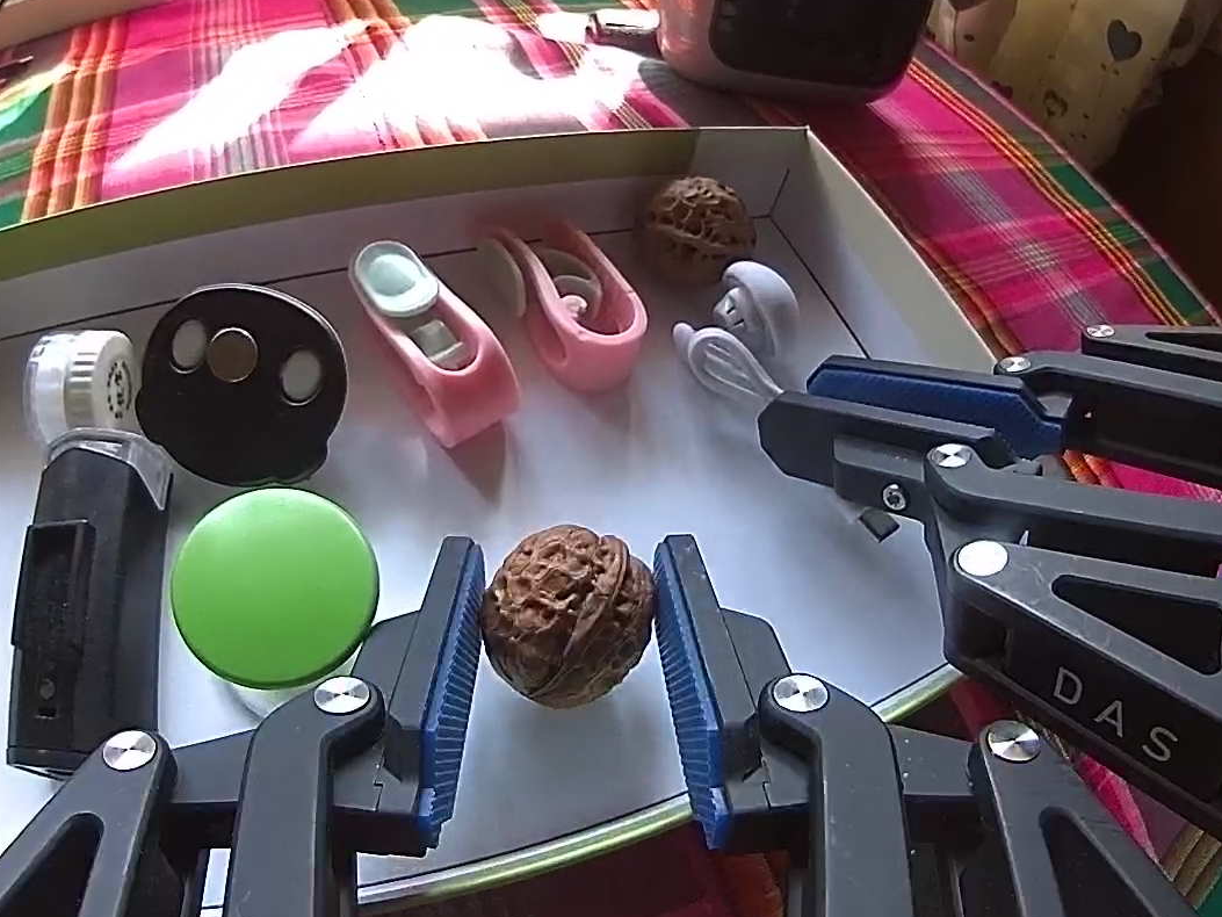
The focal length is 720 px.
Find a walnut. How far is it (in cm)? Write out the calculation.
Pixel: (568, 615)
Opposite edges: (492, 578), (643, 654)
Size in pixels = sqrt((643 - 492)^2 + (654 - 578)^2) = 169 px
True size ≈ 2.7 cm
Distance from the camera = focal length * true size / size in pixels = 720 * 2.7 / 169 = 11.5 cm
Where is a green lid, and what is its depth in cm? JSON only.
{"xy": [276, 584], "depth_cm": 9.8}
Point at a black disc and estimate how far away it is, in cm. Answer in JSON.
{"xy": [241, 382], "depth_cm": 13.3}
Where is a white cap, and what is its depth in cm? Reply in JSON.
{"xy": [85, 382], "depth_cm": 11.9}
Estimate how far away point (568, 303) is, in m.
0.162
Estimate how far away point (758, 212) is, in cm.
21.7
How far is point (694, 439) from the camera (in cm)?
16.5
